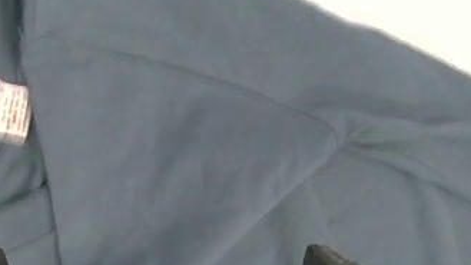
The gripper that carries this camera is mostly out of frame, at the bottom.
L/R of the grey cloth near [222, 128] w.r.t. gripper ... Right.
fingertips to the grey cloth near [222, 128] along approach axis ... 0.166 m.
